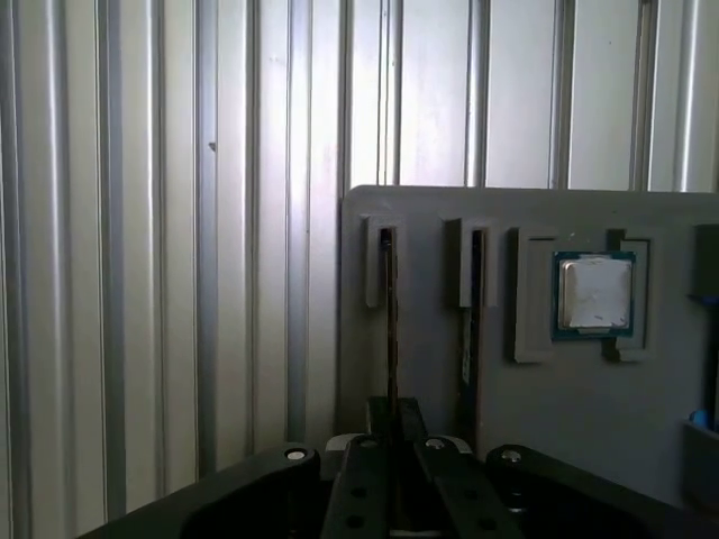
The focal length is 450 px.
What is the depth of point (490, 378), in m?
0.196
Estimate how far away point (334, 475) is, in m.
0.108
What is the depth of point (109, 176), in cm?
18.7
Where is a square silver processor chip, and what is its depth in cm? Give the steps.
Pixel: (595, 281)
Edges: (594, 255), (594, 330)
Size in the image = 330 - 255 = 75 px
Physical size ≈ 3.2 cm
Distance = focal length × physical size / size in the image = 450 × 3.2 / 75 = 19.2 cm
